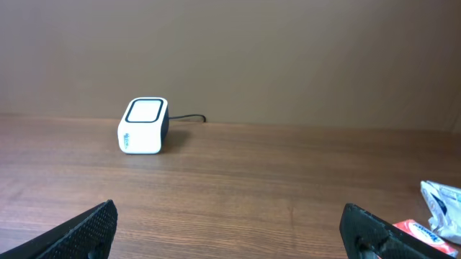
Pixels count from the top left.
(1) Tell the distance of the fingers tips to the white packet. Roughly is fine.
Solution: 42 centimetres.
